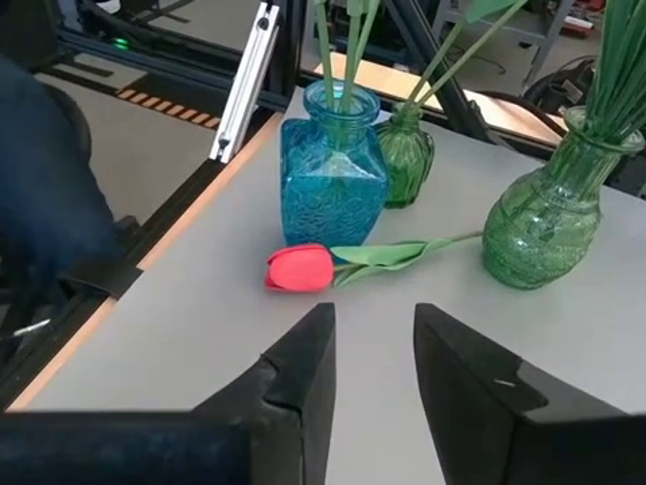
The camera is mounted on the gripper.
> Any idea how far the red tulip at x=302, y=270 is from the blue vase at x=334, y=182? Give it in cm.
Roughly 6.3 cm in a straight line.
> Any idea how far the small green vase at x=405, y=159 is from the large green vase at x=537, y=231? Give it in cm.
Roughly 12.0 cm in a straight line.
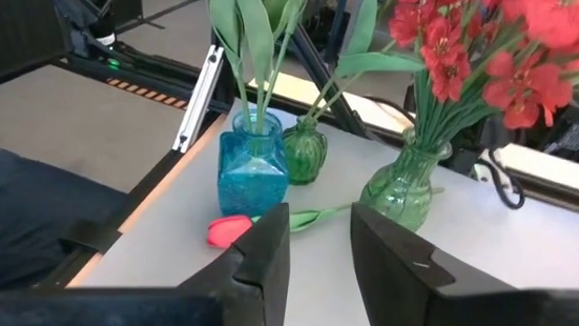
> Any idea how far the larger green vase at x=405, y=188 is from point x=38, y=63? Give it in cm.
Roughly 237.5 cm in a straight line.
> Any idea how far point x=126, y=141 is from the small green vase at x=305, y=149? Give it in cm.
Roughly 146.3 cm in a straight line.
